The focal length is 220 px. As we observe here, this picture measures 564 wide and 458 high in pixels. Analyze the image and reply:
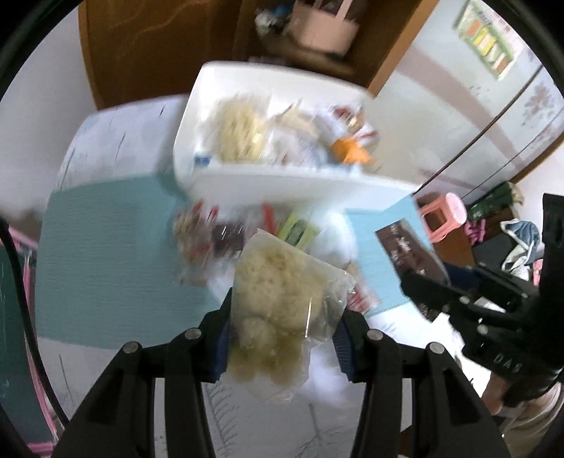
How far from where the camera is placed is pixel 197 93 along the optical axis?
0.23m

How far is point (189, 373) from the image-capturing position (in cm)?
5.6

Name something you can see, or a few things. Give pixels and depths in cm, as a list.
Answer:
- pale snack bag (279, 299): 9.3 cm

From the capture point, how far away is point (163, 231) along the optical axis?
0.759 ft

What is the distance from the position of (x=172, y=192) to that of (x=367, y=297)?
28.7 centimetres

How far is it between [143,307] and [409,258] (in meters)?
0.25

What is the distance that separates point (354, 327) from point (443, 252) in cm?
161.3

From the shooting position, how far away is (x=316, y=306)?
94 mm

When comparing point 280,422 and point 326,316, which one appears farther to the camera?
point 280,422

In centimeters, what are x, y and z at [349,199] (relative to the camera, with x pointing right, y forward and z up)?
(9.6, 29.2, 5.4)

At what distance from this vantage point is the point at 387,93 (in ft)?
1.72

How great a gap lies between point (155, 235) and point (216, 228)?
0.08 m

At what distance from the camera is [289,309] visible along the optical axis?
92mm

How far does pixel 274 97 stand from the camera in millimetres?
346

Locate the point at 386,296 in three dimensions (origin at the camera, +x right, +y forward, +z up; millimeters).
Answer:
(146, 268, -81)

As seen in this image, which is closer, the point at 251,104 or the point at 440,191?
the point at 251,104

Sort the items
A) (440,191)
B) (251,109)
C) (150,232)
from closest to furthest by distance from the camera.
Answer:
(150,232), (251,109), (440,191)

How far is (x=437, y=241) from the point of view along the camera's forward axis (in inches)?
46.50
